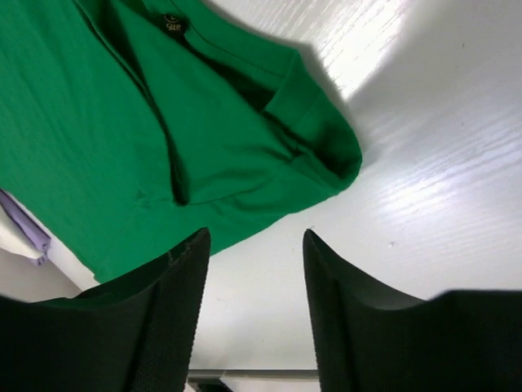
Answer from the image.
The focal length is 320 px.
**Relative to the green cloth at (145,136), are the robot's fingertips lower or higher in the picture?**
Lower

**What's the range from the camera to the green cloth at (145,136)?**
About 263 mm

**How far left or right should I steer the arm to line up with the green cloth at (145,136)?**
96 mm left

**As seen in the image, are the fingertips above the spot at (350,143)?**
No

